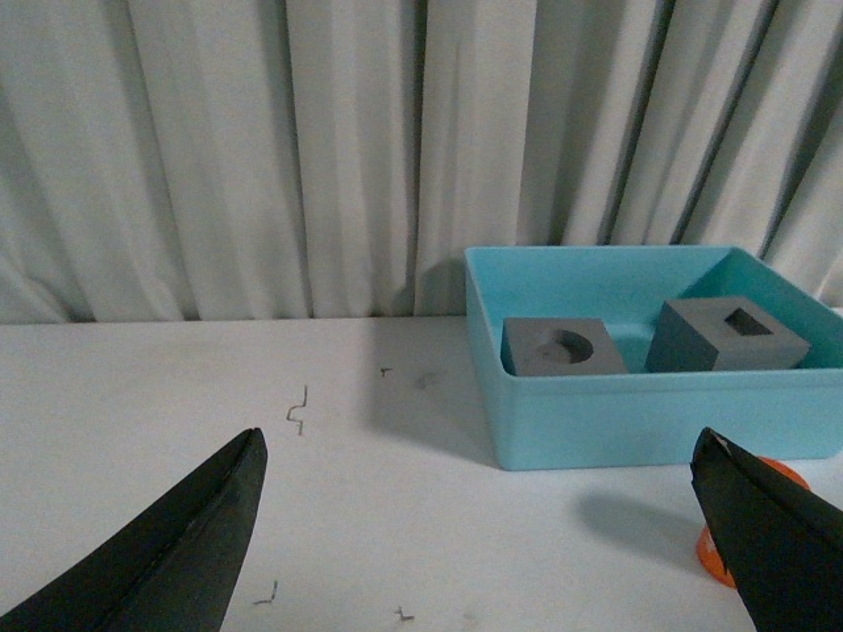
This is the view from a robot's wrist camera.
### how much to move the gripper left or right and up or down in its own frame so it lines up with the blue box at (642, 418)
right by 0.160 m, then down by 0.192 m

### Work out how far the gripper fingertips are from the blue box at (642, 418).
0.341 m

